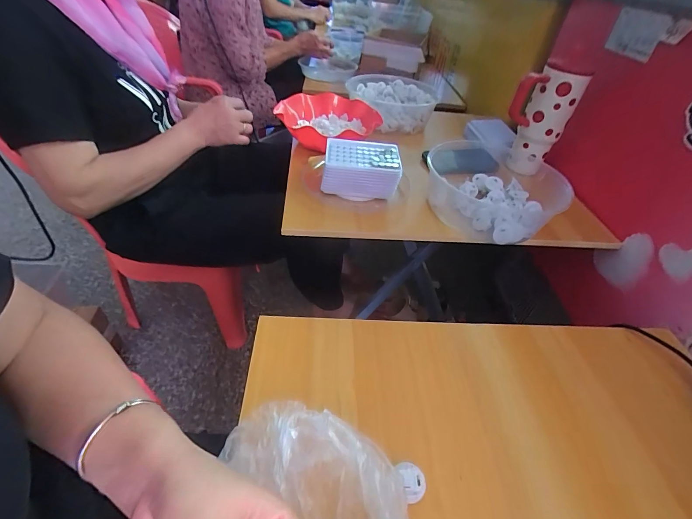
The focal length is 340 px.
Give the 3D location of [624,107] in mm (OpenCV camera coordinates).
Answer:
(669, -364, 810)

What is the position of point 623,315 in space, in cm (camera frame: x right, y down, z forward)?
(51.3, 10.3, 62.4)

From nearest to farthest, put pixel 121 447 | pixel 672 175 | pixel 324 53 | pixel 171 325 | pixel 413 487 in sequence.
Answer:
pixel 121 447
pixel 413 487
pixel 672 175
pixel 171 325
pixel 324 53

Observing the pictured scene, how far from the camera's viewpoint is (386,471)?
0.288 metres

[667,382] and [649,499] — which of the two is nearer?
[649,499]

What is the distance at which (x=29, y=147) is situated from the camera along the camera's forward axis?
551 mm

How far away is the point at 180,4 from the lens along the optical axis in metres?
1.667

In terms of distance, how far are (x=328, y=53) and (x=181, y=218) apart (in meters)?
1.339

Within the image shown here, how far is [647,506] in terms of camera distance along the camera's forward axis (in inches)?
13.40

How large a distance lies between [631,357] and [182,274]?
2.873 feet

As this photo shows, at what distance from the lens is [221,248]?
2.340 ft

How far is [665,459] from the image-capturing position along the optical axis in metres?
0.371

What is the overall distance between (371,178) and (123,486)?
50.7 cm

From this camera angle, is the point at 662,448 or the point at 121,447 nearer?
the point at 121,447

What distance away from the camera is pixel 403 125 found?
90.7 cm

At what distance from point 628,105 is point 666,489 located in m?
0.828

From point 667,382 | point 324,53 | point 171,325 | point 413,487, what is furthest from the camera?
point 324,53

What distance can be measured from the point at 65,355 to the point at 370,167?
478 mm

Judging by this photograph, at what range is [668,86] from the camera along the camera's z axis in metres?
0.753

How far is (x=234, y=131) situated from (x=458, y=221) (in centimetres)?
49.7

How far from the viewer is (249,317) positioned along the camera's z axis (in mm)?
1045

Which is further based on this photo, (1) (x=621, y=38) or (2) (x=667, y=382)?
(1) (x=621, y=38)

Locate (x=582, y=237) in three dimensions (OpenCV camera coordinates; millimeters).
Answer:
(461, -43, 658)
